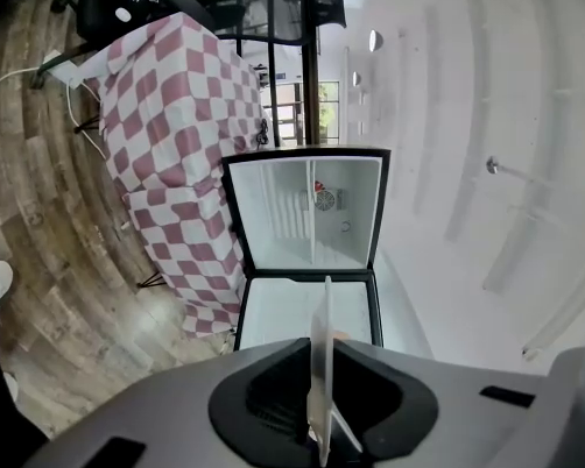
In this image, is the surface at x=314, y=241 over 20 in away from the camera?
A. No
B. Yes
B. Yes

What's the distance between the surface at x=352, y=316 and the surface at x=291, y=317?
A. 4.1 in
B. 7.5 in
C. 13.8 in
B. 7.5 in

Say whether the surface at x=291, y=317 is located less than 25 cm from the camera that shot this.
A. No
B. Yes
A. No

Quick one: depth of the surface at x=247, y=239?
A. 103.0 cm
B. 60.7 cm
B. 60.7 cm

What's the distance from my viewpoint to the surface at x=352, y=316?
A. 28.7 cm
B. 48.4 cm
B. 48.4 cm

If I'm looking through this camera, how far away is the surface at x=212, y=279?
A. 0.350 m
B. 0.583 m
B. 0.583 m

